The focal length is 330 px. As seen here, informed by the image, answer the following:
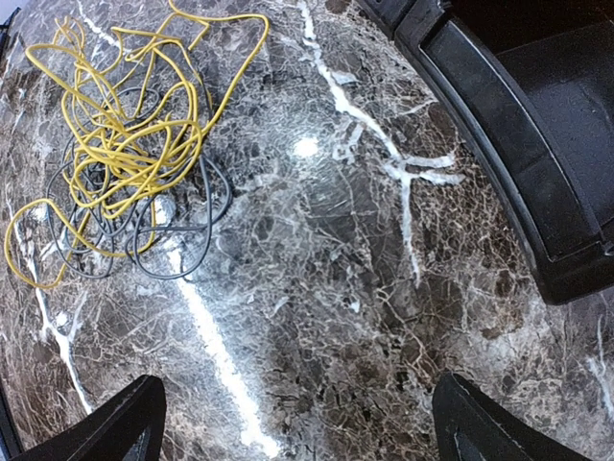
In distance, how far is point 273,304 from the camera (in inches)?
5.37

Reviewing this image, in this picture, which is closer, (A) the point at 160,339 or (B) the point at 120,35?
(A) the point at 160,339

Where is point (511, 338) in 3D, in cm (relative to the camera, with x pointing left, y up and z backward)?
(-8.6, -4.3, -10.8)

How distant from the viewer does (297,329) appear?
0.132 m

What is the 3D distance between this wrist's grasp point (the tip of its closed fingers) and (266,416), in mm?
45

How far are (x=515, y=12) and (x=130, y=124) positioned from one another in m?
0.225

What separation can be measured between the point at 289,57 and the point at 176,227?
109mm

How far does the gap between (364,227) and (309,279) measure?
0.031 meters

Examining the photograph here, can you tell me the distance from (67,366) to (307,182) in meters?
0.184

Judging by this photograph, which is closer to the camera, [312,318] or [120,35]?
[312,318]

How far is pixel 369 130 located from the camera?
0.467 ft

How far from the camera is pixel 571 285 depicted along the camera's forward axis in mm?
76

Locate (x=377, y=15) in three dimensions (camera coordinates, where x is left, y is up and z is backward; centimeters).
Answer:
(-3.5, 9.4, -12.0)

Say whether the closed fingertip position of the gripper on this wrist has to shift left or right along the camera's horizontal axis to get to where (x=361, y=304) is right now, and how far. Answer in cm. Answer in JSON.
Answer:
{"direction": "right", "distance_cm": 2.5}

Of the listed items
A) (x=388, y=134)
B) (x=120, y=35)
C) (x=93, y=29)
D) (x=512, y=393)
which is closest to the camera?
(x=512, y=393)

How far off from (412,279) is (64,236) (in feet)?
0.683

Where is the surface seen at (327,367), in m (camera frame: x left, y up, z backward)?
(-0.012, -0.055, -0.125)

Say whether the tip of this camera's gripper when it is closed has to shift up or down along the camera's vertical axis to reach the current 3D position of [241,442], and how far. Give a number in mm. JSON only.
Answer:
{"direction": "down", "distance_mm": 43}

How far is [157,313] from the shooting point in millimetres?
150

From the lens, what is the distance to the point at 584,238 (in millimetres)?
72

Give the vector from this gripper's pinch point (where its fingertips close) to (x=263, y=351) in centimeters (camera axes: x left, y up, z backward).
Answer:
(1.5, 0.1, -4.0)

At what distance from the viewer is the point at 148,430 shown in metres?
0.081

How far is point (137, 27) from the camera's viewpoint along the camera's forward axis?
0.213 m

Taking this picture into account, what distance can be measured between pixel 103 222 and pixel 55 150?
0.102 m

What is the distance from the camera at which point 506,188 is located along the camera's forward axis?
0.307 ft

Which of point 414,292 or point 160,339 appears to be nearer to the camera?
point 414,292

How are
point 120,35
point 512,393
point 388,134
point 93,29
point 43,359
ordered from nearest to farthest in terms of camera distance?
point 512,393 < point 388,134 < point 43,359 < point 120,35 < point 93,29
